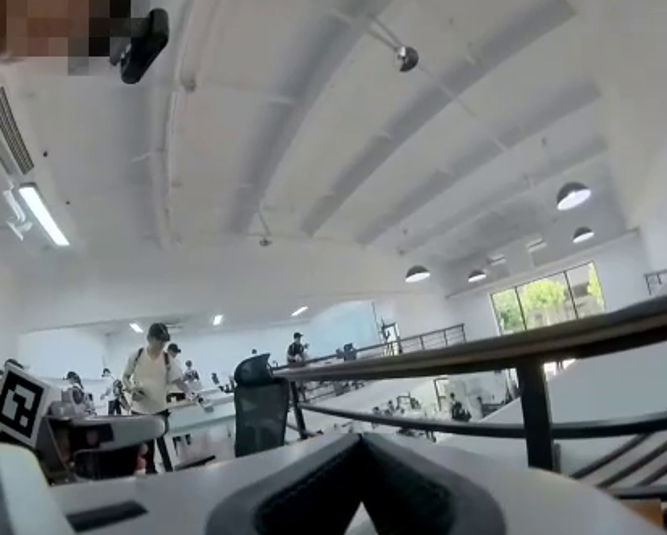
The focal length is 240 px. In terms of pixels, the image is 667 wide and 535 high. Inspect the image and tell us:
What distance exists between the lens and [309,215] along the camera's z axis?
507.0 centimetres

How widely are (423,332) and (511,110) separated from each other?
5.243 meters

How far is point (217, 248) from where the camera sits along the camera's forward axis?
4444mm

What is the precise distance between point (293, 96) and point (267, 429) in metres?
3.039

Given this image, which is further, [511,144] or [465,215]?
[465,215]

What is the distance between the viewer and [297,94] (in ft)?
8.061

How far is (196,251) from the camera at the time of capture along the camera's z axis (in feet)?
13.860

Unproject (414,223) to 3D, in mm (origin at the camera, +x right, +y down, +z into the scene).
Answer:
(1833, -1040, 5427)

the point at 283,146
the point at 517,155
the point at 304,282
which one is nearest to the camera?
the point at 283,146

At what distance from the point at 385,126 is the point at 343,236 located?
304.6 cm

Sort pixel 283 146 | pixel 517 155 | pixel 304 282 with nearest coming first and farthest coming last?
1. pixel 283 146
2. pixel 517 155
3. pixel 304 282

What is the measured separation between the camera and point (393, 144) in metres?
3.348

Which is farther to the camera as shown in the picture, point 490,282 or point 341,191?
point 490,282

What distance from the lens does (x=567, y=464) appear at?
38.30 inches

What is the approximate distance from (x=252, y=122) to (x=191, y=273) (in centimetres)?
273.9

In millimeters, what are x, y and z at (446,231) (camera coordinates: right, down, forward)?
(2694, -922, 5516)

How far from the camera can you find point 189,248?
164.40 inches

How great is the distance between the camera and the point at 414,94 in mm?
2677

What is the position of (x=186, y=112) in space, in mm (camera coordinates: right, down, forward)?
(-1503, -1612, 2175)

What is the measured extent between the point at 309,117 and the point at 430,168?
246.5 cm

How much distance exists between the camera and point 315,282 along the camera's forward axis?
17.209 ft

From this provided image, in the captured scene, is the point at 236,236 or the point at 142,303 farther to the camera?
the point at 236,236

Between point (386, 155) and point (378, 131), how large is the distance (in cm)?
38.0
